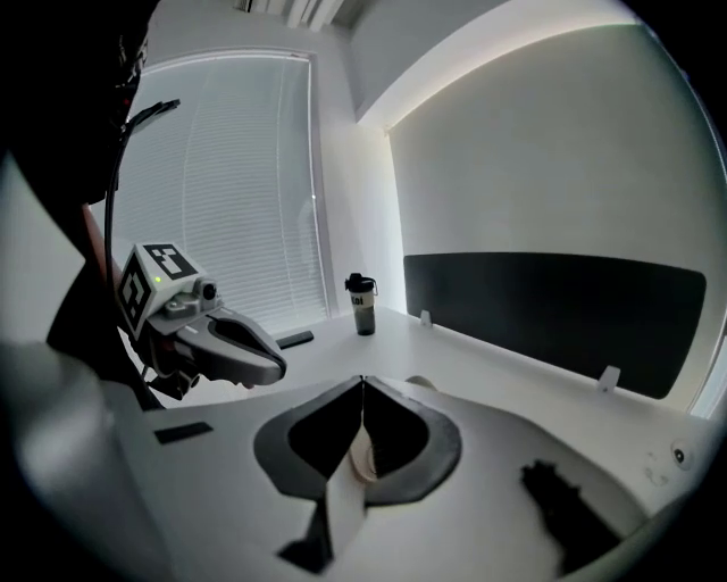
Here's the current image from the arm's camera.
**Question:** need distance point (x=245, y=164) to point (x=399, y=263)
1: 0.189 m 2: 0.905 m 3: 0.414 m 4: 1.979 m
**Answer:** 2

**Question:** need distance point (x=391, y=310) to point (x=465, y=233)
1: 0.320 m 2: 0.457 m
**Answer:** 2

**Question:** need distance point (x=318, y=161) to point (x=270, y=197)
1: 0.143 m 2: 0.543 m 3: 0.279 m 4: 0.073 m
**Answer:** 3

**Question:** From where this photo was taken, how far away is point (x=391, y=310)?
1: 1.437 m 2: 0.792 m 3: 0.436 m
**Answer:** 2

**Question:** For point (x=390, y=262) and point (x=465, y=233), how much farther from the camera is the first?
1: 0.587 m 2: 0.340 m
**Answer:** 2

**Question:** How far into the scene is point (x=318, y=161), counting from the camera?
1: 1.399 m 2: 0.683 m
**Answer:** 2

